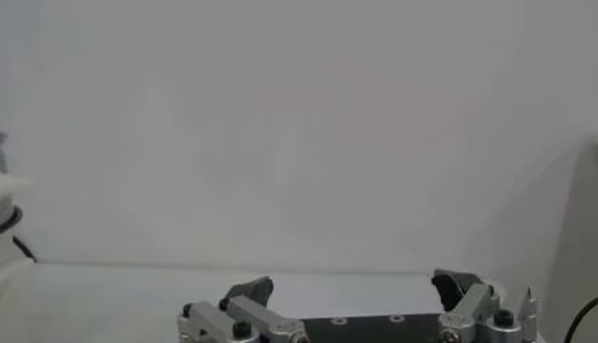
In camera coordinates, the spot at x=591, y=341 has a depth of 21.1 inches.
Between the spot at x=564, y=166 and the spot at x=198, y=54, the distance is 21.3 inches.
The spot at x=198, y=54 appears at a camera distance of 22.8 inches.
The spot at x=52, y=144 appears at a camera distance of 25.2 inches.
Of the spot at x=15, y=22 and the spot at x=517, y=0, the lower depth value goes to the spot at x=517, y=0.
The distance between the camera and the spot at x=564, y=166 comes out to 21.1 inches.
The spot at x=262, y=100 sits 22.8 inches from the camera.
